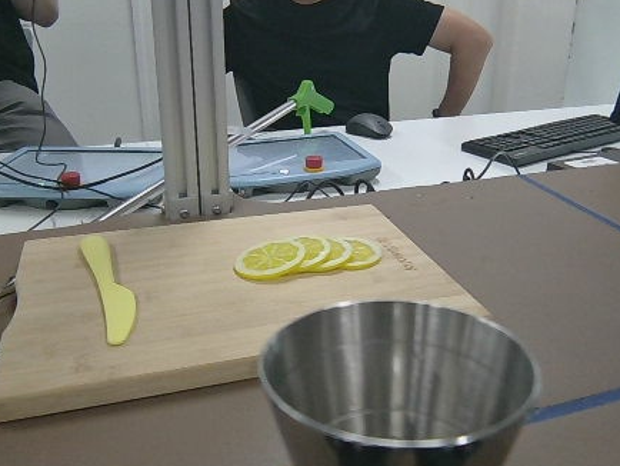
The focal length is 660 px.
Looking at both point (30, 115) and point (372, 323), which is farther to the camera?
point (30, 115)

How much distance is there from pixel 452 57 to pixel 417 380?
1591 millimetres

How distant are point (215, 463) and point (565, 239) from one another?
0.43m

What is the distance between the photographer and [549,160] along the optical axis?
4.064 feet

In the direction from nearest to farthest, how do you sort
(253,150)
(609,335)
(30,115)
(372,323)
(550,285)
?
1. (372,323)
2. (609,335)
3. (550,285)
4. (253,150)
5. (30,115)

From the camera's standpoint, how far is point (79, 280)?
1.702ft

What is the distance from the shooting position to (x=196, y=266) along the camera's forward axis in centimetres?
54.4

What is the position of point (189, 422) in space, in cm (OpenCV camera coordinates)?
(-7.1, 11.1, 39.4)

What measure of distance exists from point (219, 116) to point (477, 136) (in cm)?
86.2

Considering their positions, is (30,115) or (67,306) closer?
(67,306)

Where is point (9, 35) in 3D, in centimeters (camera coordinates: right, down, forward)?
(-67.4, -44.5, 151.5)

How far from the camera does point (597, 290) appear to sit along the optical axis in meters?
0.54

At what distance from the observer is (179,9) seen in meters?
0.60

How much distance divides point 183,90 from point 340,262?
22.8 centimetres

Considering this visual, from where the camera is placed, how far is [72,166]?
1.09 meters

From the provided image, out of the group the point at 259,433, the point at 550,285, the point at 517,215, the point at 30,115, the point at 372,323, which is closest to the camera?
the point at 372,323

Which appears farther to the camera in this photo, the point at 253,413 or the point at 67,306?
the point at 67,306

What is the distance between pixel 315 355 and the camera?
0.482 feet

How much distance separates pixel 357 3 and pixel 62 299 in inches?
51.92

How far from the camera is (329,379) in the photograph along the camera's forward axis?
0.490ft

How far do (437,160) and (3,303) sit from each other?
2.887 ft

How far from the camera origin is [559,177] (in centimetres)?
81.4

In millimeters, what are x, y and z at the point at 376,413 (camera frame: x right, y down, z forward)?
(15, 42, 153)
